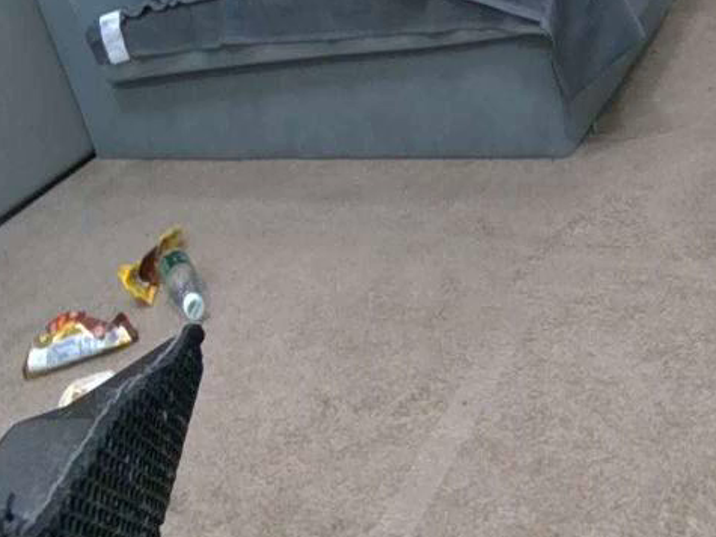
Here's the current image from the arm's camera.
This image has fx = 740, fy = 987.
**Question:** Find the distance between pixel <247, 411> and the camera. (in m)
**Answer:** 0.922 meters

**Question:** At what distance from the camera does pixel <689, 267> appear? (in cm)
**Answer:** 85.8 centimeters

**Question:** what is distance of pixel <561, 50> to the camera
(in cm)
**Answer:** 109.6 centimeters

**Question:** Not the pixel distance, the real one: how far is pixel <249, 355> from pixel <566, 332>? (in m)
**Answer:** 0.426 meters

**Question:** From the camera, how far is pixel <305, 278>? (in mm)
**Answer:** 1140 millimeters

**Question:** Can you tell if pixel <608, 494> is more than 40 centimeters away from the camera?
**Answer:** Yes

